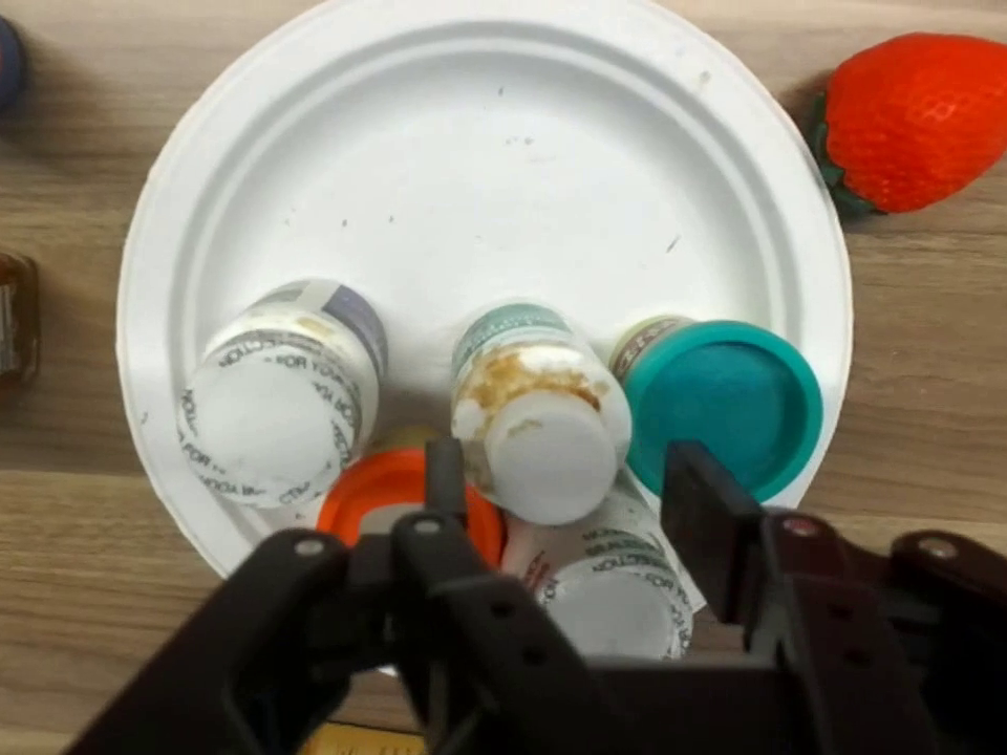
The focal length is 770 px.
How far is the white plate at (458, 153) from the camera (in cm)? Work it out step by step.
True span ≈ 20.9 cm
Opposite edges: (119, 306), (837, 220)
Span in pixels = √((837 − 119)² + (306 − 220)²) = 723 px
Distance from the camera = focal length × true span ÷ span in pixels = 770 × 20.9 ÷ 723 = 22.3 cm
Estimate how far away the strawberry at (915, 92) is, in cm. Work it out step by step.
True span ≈ 4.3 cm
Opposite edges: (893, 39), (958, 190)
Span in pixels = √((958 − 893)² + (190 − 39)²) = 164 px
Distance from the camera = focal length × true span ÷ span in pixels = 770 × 4.3 ÷ 164 = 20.2 cm
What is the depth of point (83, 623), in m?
0.279
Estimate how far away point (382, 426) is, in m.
0.256
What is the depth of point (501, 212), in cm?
23.8
